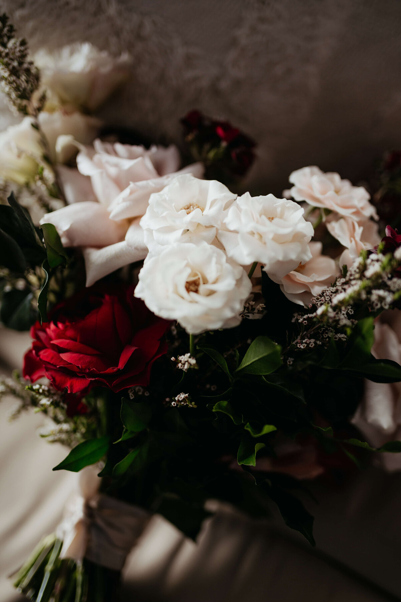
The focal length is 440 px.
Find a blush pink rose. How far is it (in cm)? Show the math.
Pixel: (112, 201)
Edges: (87, 285), (153, 145)
Size in pixels = sqrt((153 - 87)**2 + (285 - 145)**2) = 155 px
True size ~ 10.3 cm
Distance from the camera = focal length * true size / size in pixels = 440 * 10.3 / 155 = 29.2 cm
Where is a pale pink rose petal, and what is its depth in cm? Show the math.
Pixel: (143, 191)
Edges: (110, 212), (201, 163)
Size in pixels = sqrt((201 - 110)**2 + (212 - 163)**2) = 103 px
True size ~ 6.5 cm
Distance from the camera = focal length * true size / size in pixels = 440 * 6.5 / 103 = 27.8 cm
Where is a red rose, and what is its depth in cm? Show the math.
Pixel: (96, 342)
Edges: (24, 360), (168, 324)
Size in pixels = sqrt((168 - 24)**2 + (360 - 324)**2) = 148 px
True size ~ 8.7 cm
Distance from the camera = focal length * true size / size in pixels = 440 * 8.7 / 148 = 25.9 cm
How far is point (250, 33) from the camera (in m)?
0.360
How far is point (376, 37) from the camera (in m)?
0.353
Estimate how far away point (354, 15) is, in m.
0.348
